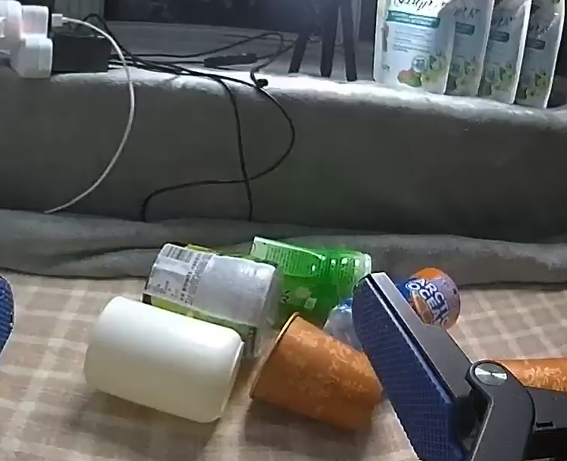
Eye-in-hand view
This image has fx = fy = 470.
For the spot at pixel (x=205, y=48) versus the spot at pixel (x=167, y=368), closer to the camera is the spot at pixel (x=167, y=368).
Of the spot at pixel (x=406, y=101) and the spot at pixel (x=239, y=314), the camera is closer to the spot at pixel (x=239, y=314).
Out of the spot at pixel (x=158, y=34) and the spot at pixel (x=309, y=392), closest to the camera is the spot at pixel (x=309, y=392).
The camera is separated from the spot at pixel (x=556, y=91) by 131.2 centimeters.
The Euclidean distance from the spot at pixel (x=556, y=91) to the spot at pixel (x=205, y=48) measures 113.9 centimeters.
